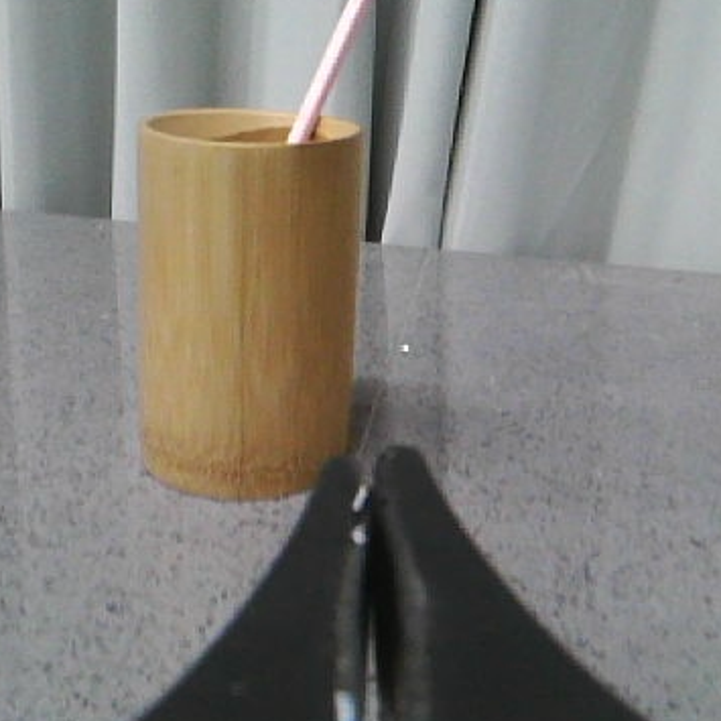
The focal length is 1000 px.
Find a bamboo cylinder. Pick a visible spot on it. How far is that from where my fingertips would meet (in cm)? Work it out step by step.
Where the fingertips would meet: at (390, 528), depth ≈ 11.7 cm
Bamboo cylinder: at (246, 218), depth ≈ 32.2 cm
Forward = object depth - fingertip depth = 32.2 - 11.7 = 20.5 cm
Right of the fingertips ≈ -4.1 cm
Down from the fingertips ≈ -4.4 cm
Total distance = sqrt(forward^2 + right^2 + down^2) = sqrt(20.5^2 + (-4.1)^2 + (-4.4)^2) = 21.4 cm
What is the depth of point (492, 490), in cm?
37.1
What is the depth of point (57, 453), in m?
0.381
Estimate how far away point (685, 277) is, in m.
0.661
